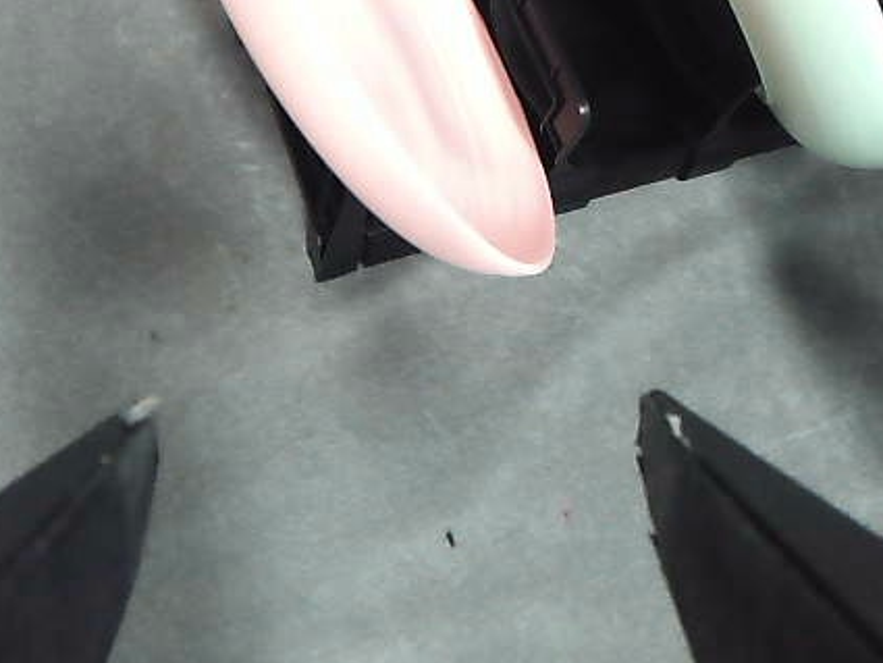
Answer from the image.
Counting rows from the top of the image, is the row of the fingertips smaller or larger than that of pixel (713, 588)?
smaller
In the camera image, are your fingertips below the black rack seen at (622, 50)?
yes
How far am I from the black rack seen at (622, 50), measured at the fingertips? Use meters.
0.310
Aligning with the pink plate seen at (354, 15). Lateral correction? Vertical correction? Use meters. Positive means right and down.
[-0.016, -0.019]
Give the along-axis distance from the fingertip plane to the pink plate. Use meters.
0.209
